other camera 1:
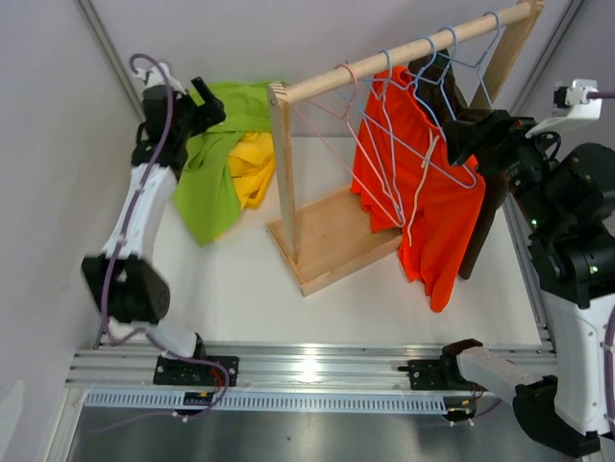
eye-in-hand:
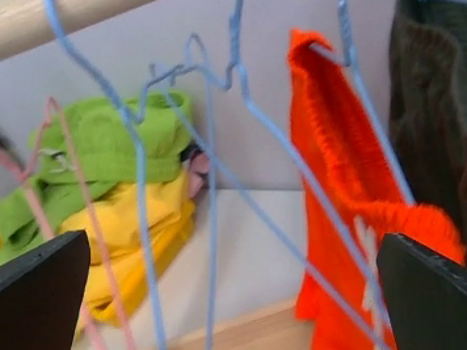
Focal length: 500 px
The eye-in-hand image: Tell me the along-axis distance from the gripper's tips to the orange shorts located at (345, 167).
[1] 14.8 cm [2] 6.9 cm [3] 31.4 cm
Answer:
1
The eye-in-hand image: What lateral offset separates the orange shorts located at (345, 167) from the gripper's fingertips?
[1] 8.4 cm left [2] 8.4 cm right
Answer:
2
